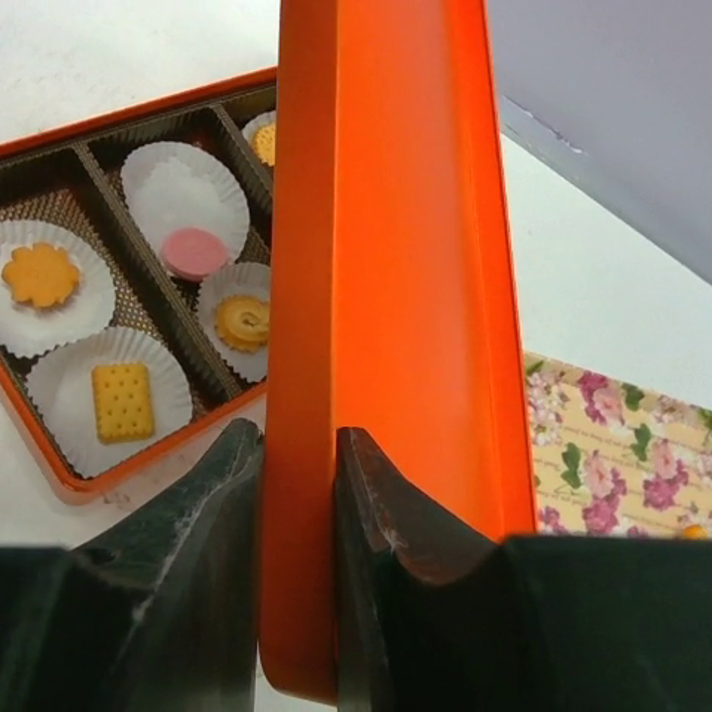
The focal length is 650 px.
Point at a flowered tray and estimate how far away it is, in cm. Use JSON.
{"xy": [645, 463], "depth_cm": 54.0}
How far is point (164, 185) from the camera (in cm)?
45.0
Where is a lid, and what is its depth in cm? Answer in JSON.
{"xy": [443, 358], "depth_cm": 23.1}
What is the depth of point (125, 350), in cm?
40.2
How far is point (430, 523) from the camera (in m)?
0.086
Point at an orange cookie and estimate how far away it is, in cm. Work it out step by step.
Position in the image: (40, 274)
Endpoints: (6, 263), (73, 287)
Size in the image = sqrt((73 - 6)^2 + (287 - 263)^2) = 71 px
Physical size: about 4.1 cm
Distance from the camera = focal length * physical size / size in the image = 650 * 4.1 / 71 = 37.5 cm
